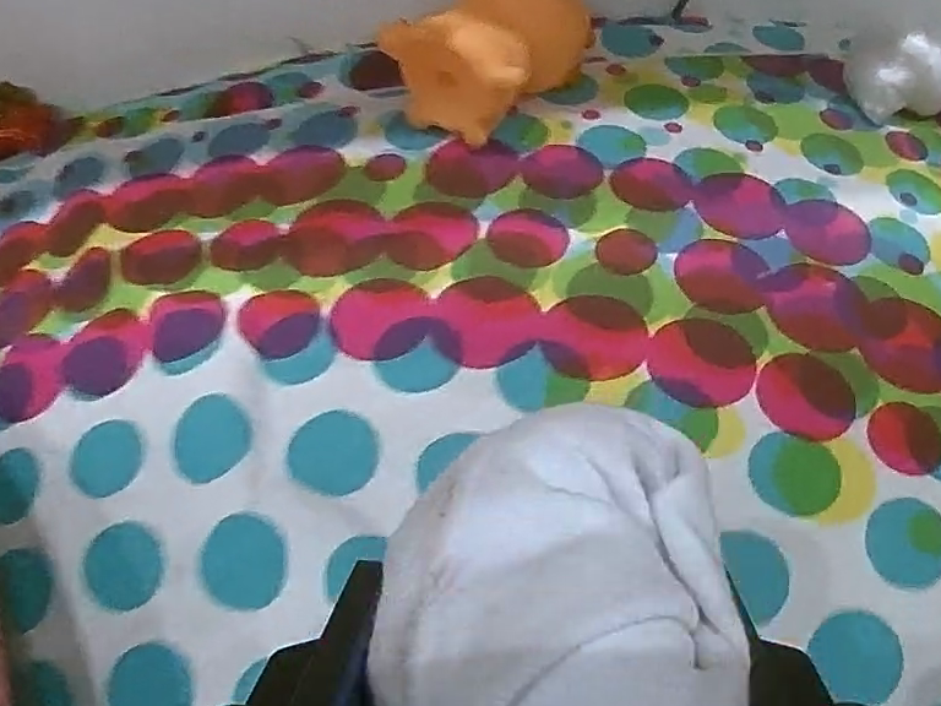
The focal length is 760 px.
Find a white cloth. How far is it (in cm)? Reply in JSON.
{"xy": [560, 642], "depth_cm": 8.2}
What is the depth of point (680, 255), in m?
0.222
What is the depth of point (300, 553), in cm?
16.8
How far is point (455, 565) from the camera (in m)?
0.095
